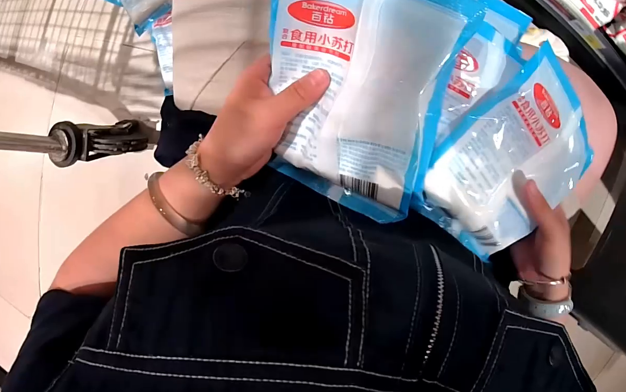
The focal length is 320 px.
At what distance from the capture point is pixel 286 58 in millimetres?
211

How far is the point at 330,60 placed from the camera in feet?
0.69

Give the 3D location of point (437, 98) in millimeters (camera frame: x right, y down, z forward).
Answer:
(91, -71, 215)

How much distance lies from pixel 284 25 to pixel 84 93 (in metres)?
0.50

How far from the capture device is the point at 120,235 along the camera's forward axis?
21.7cm

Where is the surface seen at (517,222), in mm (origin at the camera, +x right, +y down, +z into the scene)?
(187, 20, 250)

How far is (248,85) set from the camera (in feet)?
0.71

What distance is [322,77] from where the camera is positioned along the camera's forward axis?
0.21 m

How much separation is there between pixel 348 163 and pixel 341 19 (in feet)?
0.33

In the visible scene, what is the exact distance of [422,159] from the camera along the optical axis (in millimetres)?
233

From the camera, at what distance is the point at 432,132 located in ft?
0.76

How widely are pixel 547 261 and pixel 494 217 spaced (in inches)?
2.74

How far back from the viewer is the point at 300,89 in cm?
21.2

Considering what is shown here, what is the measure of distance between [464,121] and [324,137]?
115mm

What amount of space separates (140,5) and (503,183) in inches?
20.06

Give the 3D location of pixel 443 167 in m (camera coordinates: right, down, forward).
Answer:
(0.106, -0.025, 0.245)

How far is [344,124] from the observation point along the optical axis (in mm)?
205
